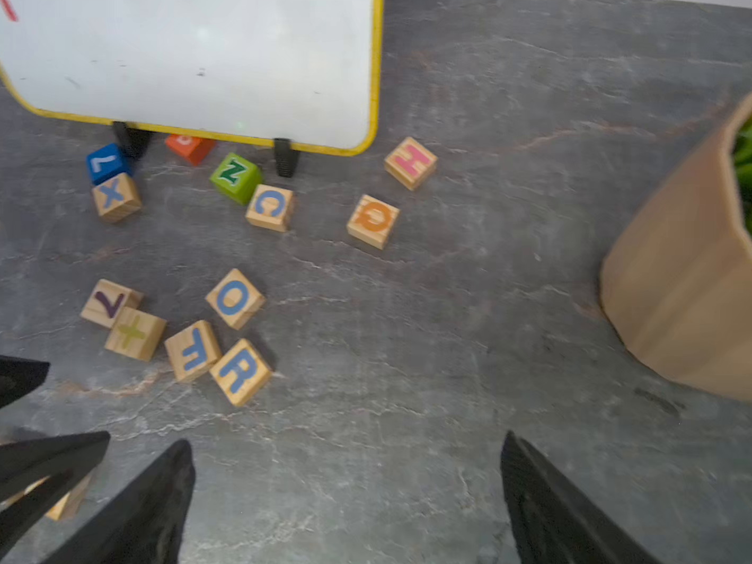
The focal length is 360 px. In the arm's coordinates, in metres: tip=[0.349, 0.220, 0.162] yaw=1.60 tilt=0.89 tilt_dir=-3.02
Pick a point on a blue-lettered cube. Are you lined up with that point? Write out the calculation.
Blue-lettered cube: at (193, 348)
Spot straight below the gripper: (372, 445)
Offset right in the picture ≈ -0.123 m
Offset up in the picture ≈ 0.056 m
Picture right, in the arm's axes = (cos(yaw), sin(yaw)) = (cos(1.60), sin(1.60)) = (-0.029, 1.000)
Picture up, in the arm's axes = (-sin(yaw), cos(yaw)) = (-1.000, -0.029)
Move = offset right * picture right + offset up * picture up = -0.123 * (-0.029, 1.000) + 0.056 * (-1.000, -0.029) = (-0.052, -0.125) m
New position = tip + move = (0.349, 0.220) + (-0.052, -0.125) = (0.297, 0.095) m
Length of the move = sqrt((-0.052)^2 + (-0.125)^2) = 0.135 m
Lined up (within 0.02 m)? 0.135 >= 0.02, so no
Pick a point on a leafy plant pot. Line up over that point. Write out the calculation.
Leafy plant pot: at (705, 313)
Spot straight below the gripper: (372, 445)
Offset right in the picture ≈ 0.153 m
Offset up in the picture ≈ 0.053 m
Picture right, in the arm's axes = (cos(yaw), sin(yaw)) = (cos(1.60), sin(1.60)) = (-0.029, 1.000)
Picture up, in the arm's axes = (-sin(yaw), cos(yaw)) = (-1.000, -0.029)
Move = offset right * picture right + offset up * picture up = 0.153 * (-0.029, 1.000) + 0.053 * (-1.000, -0.029) = (-0.057, 0.151) m
New position = tip + move = (0.349, 0.220) + (-0.057, 0.151) = (0.292, 0.371) m
Length of the move = sqrt((-0.057)^2 + 0.151^2) = 0.161 m
Lined up to begin with (within 0.02 m)? 0.161 >= 0.02, so no
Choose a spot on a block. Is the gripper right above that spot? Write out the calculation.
Block: at (235, 299)
Spot straight below the gripper: (372, 445)
Offset right in the picture ≈ -0.096 m
Offset up in the picture ≈ 0.088 m
Picture right, in the arm's axes = (cos(yaw), sin(yaw)) = (cos(1.60), sin(1.60)) = (-0.029, 1.000)
Picture up, in the arm's axes = (-sin(yaw), cos(yaw)) = (-1.000, -0.029)
Move = offset right * picture right + offset up * picture up = -0.096 * (-0.029, 1.000) + 0.088 * (-1.000, -0.029) = (-0.085, -0.099) m
New position = tip + move = (0.349, 0.220) + (-0.085, -0.099) = (0.264, 0.121) m
Length of the move = sqrt((-0.085)^2 + (-0.099)^2) = 0.130 m
Lined up (within 0.02 m)? 0.130 >= 0.02, so no
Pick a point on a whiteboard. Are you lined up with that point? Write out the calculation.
Whiteboard: at (207, 43)
Spot straight below the gripper: (372, 445)
Offset right in the picture ≈ -0.108 m
Offset up in the picture ≈ 0.242 m
Picture right, in the arm's axes = (cos(yaw), sin(yaw)) = (cos(1.60), sin(1.60)) = (-0.029, 1.000)
Picture up, in the arm's axes = (-sin(yaw), cos(yaw)) = (-1.000, -0.029)
Move = offset right * picture right + offset up * picture up = -0.108 * (-0.029, 1.000) + 0.242 * (-1.000, -0.029) = (-0.239, -0.115) m
New position = tip + move = (0.349, 0.220) + (-0.239, -0.115) = (0.110, 0.105) m
Length of the move = sqrt((-0.239)^2 + (-0.115)^2) = 0.265 m
Lined up (within 0.02 m)? 0.265 >= 0.02, so no
